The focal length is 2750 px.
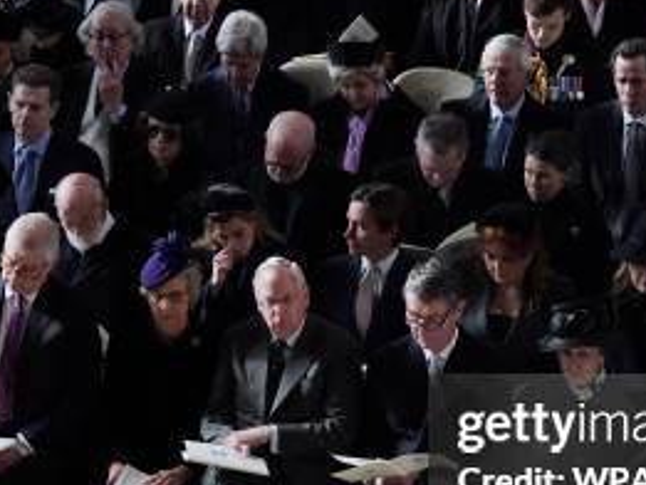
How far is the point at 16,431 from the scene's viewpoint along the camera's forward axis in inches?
356

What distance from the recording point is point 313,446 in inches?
347

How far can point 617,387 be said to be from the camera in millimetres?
8787

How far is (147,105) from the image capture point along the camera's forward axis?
34.5ft

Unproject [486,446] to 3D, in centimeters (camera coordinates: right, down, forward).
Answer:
(51, 64, 865)

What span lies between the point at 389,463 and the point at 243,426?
0.67m

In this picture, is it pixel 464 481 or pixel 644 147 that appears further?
pixel 644 147

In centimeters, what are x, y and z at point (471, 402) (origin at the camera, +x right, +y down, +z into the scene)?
(47, 51, 876)

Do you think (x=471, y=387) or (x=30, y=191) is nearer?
(x=471, y=387)

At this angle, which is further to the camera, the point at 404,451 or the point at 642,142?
the point at 642,142

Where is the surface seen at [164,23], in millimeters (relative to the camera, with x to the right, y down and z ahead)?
(-668, -924, 11600)

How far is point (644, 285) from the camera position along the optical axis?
920cm

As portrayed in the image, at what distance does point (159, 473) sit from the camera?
891 cm

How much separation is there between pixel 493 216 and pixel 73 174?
5.41 ft

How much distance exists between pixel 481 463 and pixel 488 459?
32 mm

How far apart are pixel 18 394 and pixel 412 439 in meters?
1.32

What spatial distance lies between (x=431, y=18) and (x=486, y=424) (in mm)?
3525

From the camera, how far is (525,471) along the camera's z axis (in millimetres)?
8663

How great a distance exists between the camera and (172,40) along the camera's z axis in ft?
37.9

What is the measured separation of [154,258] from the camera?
900cm

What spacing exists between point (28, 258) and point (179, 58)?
2.64 m
